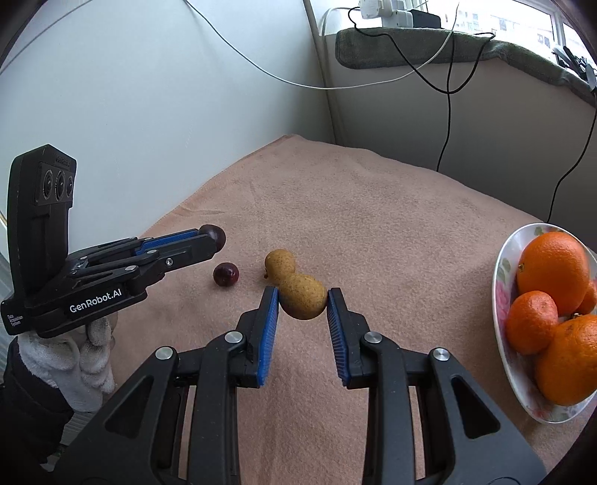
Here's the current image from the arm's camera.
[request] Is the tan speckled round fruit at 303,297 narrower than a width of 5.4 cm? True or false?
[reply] True.
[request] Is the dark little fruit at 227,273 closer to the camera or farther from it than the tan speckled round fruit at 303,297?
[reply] Farther.
